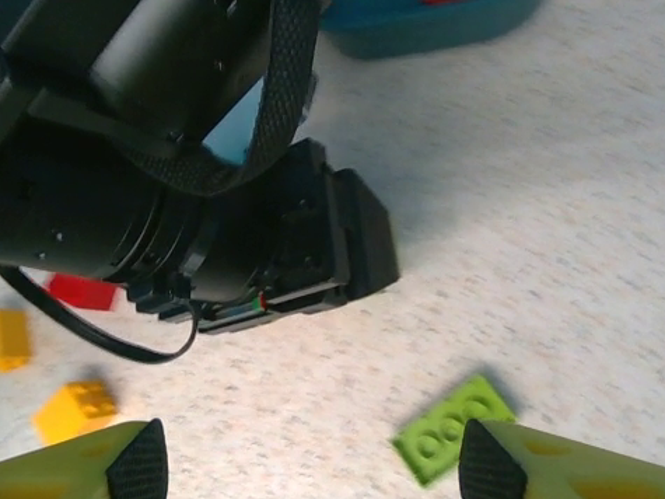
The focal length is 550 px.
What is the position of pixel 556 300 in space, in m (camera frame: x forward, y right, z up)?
(0.305, 0.122, -0.028)

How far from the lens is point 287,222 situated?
21.0 cm

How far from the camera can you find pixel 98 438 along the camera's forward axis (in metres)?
0.081

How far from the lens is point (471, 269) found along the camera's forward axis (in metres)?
0.321

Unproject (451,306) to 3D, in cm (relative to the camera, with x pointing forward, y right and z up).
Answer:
(32.1, 6.8, -3.3)

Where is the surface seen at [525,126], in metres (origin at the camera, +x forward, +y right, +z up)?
(0.324, 0.112, 0.072)

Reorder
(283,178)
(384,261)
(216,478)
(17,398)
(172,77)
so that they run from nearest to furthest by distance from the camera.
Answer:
1. (172,77)
2. (283,178)
3. (384,261)
4. (216,478)
5. (17,398)

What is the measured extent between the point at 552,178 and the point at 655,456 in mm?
152

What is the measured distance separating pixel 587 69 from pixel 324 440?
0.266 metres

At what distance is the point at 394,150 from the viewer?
0.347 m

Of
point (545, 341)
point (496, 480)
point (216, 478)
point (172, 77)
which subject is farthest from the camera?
point (216, 478)

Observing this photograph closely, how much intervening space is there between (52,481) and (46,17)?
8.4 centimetres

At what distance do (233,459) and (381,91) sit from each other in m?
0.255

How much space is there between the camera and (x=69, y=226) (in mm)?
144

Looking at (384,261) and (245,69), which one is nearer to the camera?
(245,69)

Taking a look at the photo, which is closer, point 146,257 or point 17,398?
point 146,257

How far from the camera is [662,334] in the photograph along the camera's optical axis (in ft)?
0.940

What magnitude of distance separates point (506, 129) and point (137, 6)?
0.261 meters

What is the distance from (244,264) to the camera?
198mm

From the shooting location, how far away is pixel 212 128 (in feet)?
0.456

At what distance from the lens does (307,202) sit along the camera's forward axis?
208 mm

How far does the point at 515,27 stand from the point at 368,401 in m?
0.236
